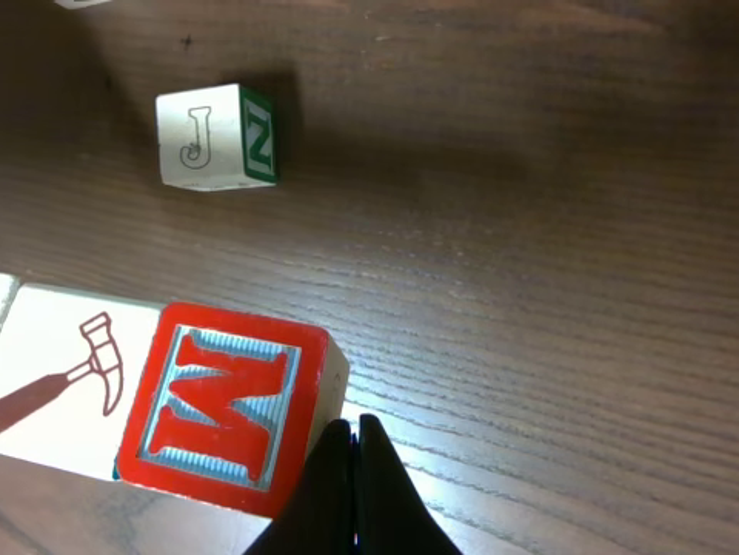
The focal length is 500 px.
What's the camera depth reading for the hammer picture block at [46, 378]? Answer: ~3.4 inches
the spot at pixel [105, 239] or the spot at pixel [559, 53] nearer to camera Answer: The spot at pixel [559, 53]
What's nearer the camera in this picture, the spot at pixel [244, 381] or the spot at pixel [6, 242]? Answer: The spot at pixel [244, 381]
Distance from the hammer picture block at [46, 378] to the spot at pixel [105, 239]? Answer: ~5.0 inches
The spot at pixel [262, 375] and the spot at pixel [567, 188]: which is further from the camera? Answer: The spot at pixel [567, 188]
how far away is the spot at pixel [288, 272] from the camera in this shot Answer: ~7.3 inches
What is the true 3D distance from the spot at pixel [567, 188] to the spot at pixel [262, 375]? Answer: ~5.0 inches
